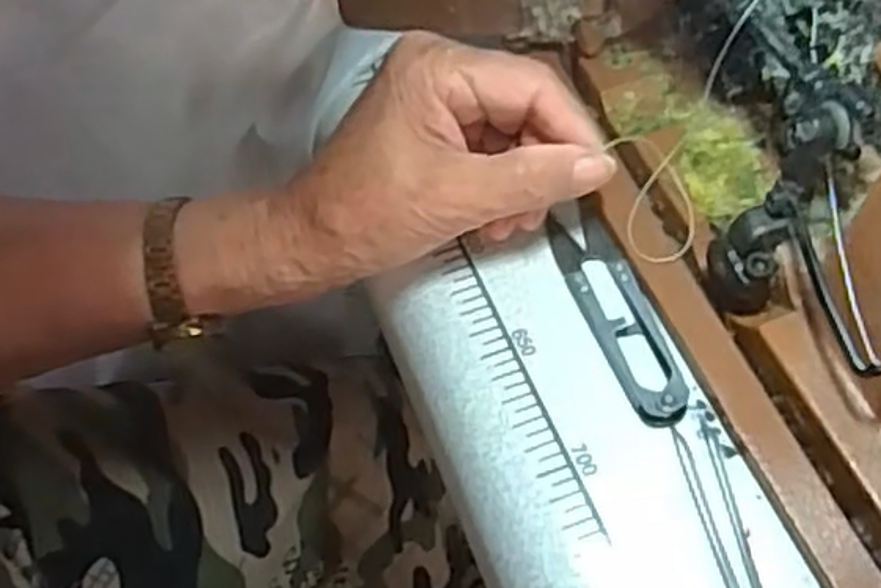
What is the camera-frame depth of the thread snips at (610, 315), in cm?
35.3
